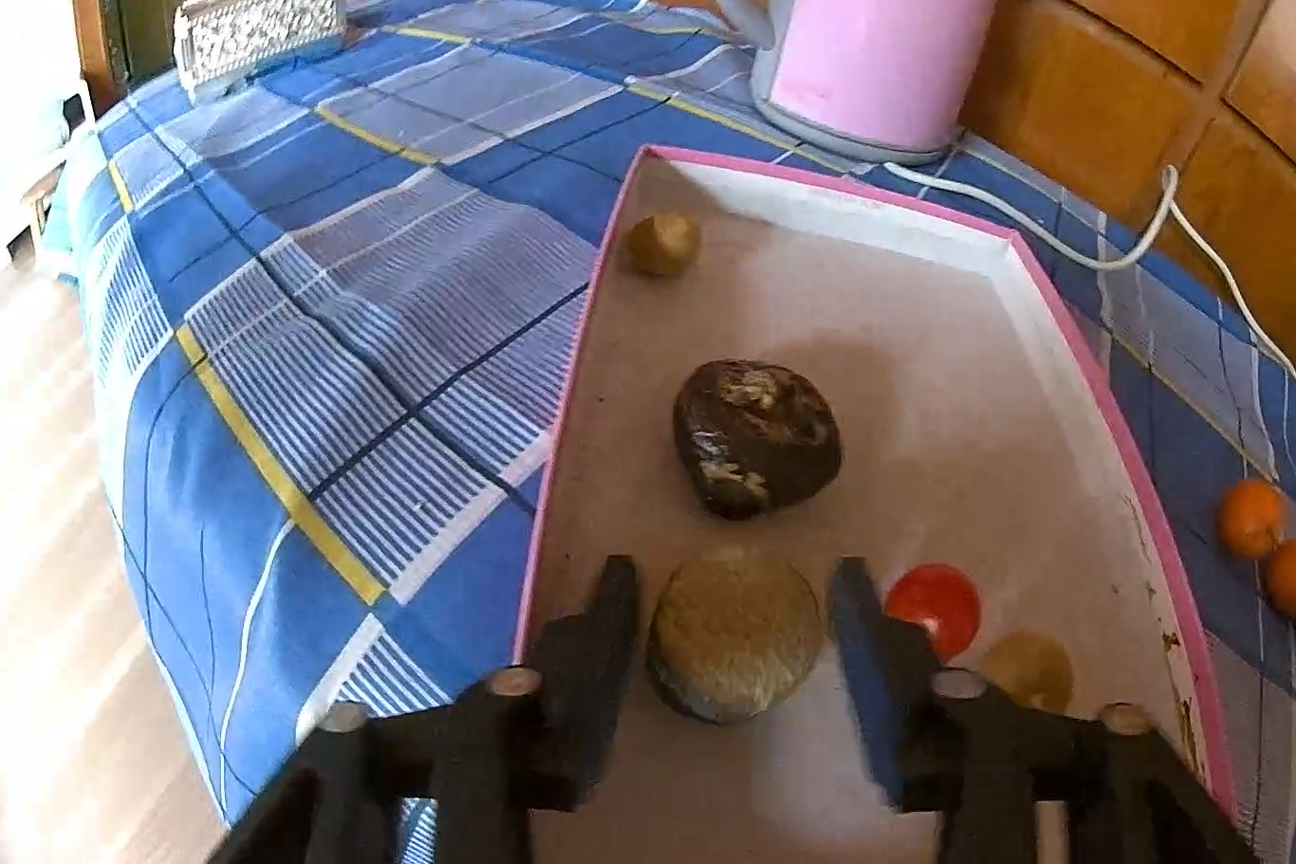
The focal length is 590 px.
Question: After a horizontal flip of this frame, like a selfie preview, where would the pink kettle appear: right or left?
a) left
b) right
Answer: a) left

Question: If the photo is trimmed a little at a time from the bottom, which of the pink kettle or the dark brown fruit at pixel 754,434 gets cut off first?
a) the dark brown fruit
b) the pink kettle
Answer: a) the dark brown fruit

Question: If the dark brown fruit at pixel 754,434 and the pink kettle were towed in a line straight toward the camera, would the dark brown fruit at pixel 754,434 be in front?
a) no
b) yes
Answer: b) yes

